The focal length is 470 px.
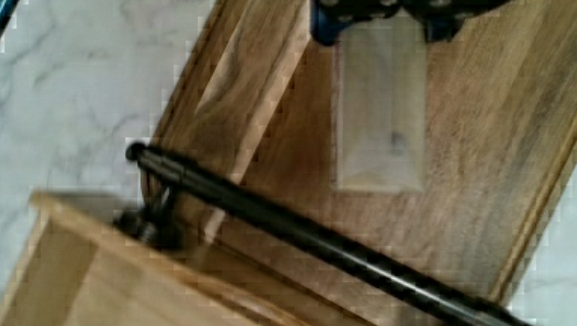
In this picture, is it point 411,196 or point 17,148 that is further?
point 17,148

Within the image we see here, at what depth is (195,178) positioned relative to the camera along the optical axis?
32.7 centimetres

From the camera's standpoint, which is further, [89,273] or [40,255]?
[89,273]

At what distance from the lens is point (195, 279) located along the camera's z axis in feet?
0.98

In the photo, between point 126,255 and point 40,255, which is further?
point 40,255

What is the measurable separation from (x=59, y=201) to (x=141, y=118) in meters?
0.14

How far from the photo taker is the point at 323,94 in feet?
1.27

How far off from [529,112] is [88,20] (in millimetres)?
399

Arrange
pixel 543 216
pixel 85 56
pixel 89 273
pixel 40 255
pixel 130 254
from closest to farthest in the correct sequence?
pixel 130 254
pixel 40 255
pixel 543 216
pixel 89 273
pixel 85 56

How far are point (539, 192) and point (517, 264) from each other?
5.7 cm

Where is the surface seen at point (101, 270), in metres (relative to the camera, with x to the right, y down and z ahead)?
(-0.159, 0.092, 0.398)

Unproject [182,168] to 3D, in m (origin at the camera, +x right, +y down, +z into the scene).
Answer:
(-0.075, 0.004, 0.329)

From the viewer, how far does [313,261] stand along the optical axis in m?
0.38

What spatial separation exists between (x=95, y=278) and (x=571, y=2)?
17.47 inches

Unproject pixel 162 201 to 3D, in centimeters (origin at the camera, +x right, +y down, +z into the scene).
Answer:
(-8.9, 2.7, 32.9)

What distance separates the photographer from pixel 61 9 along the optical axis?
45.3 centimetres

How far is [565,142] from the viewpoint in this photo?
1.160ft

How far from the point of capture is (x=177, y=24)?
43.1 cm

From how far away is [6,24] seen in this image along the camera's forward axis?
1.518 ft

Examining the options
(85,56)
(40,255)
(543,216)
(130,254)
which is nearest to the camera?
(130,254)

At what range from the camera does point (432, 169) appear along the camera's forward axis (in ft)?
1.20

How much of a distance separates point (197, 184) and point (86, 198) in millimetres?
96

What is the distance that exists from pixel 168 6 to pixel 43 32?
0.13 m
